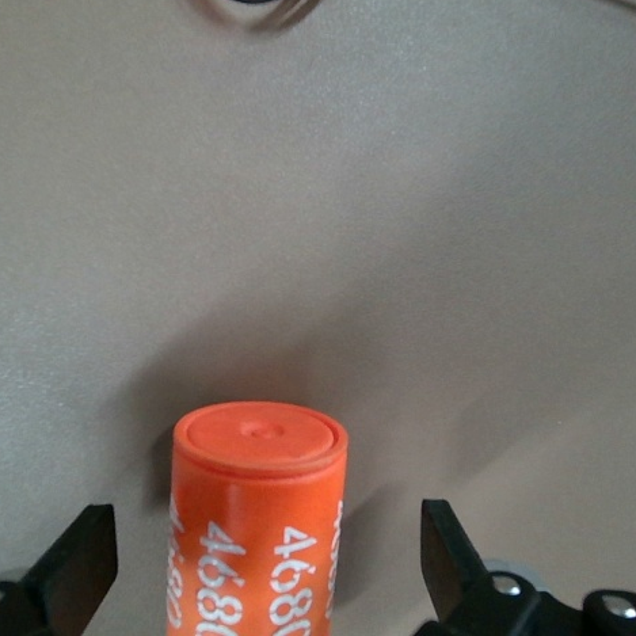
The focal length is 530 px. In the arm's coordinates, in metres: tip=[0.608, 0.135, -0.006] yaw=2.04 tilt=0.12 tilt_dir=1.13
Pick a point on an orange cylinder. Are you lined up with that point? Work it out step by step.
Orange cylinder: at (256, 521)
Where the gripper would land: (270, 515)
Offset right in the image ~ -0.003 m
Offset up in the image ~ 0.021 m
Image right, in the arm's axes = (cos(yaw), sin(yaw)) = (cos(2.04), sin(2.04)) = (-0.452, 0.892)
Image up, in the arm's axes = (-sin(yaw), cos(yaw)) = (-0.892, -0.452)
Move = offset right * image right + offset up * image up = -0.003 * (-0.452, 0.892) + 0.021 * (-0.892, -0.452) = (-0.017, -0.012) m
New position = tip + move = (0.608, 0.135) + (-0.017, -0.012) = (0.591, 0.123) m
Length of the move = sqrt((-0.017)**2 + (-0.012)**2) = 0.021 m
Lined up (within 0.02 m)? 0.021 >= 0.02, so no
